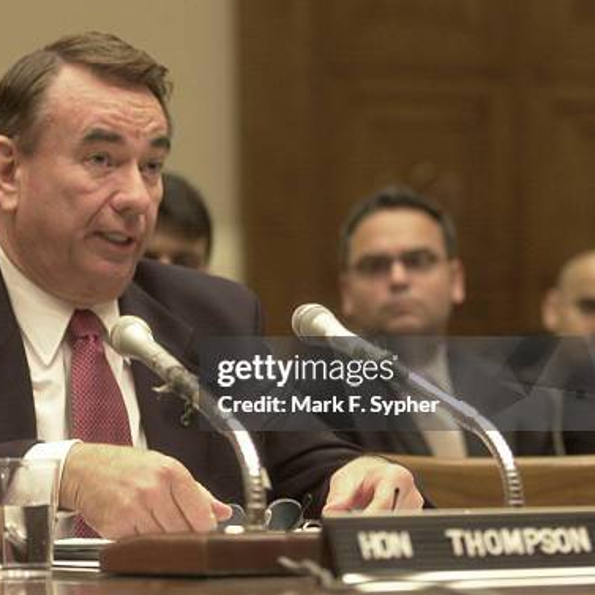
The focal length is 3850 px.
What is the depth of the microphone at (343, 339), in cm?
457.1
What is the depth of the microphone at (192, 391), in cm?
427.8
